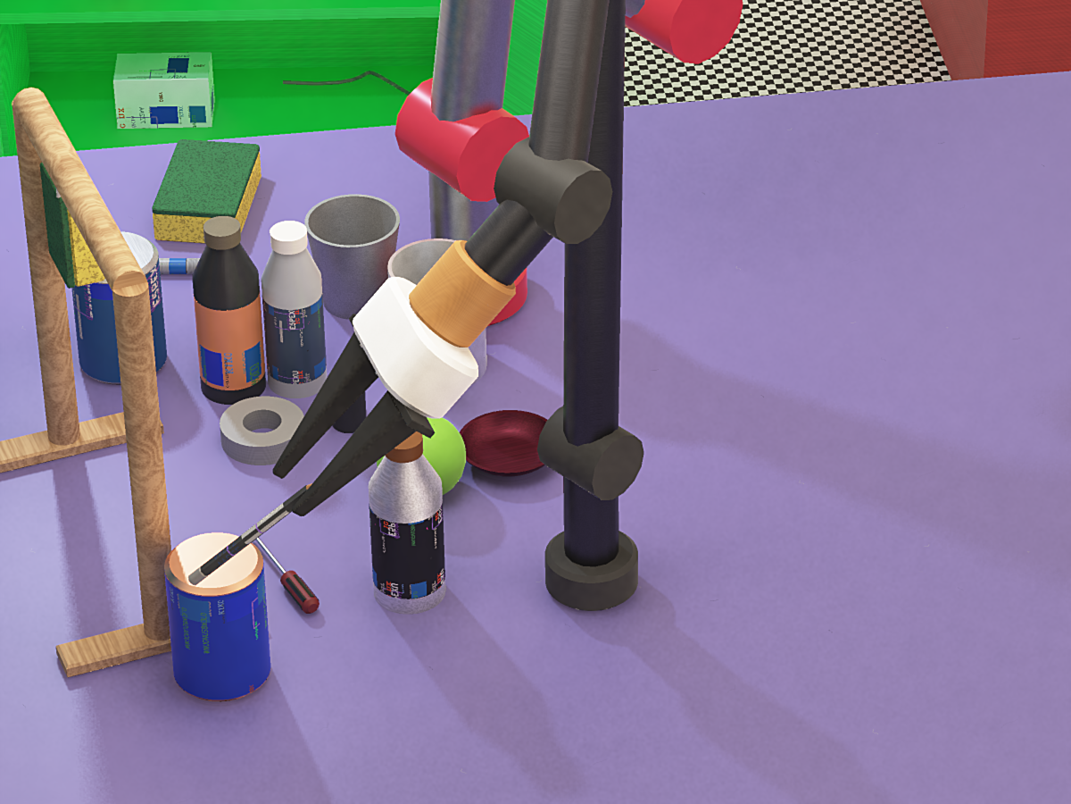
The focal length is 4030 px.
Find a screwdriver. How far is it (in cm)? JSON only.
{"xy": [294, 585], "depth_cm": 313.1}
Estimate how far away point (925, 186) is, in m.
3.597
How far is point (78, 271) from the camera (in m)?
3.121
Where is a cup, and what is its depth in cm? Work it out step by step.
Pixel: (352, 248)
Edge pixels: (315, 264), (395, 245)
Size in pixels = √((395 - 315)² + (264 - 245)²) = 82 px
Physical size ≈ 7.0 cm
Depth = focal length × physical size / size in pixels = 4030 × 7.0 / 82 = 344.0 cm
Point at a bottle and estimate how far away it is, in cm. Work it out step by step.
Pixel: (407, 531)
Edge pixels: (370, 524), (443, 521)
Size in pixels = √((443 - 370)² + (524 - 521)²) = 73 px
Physical size ≈ 5.5 cm
Depth = focal length × physical size / size in pixels = 4030 × 5.5 / 73 = 303.6 cm
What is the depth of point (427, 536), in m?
3.085
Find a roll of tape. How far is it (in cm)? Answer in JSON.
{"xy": [256, 418], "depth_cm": 331.3}
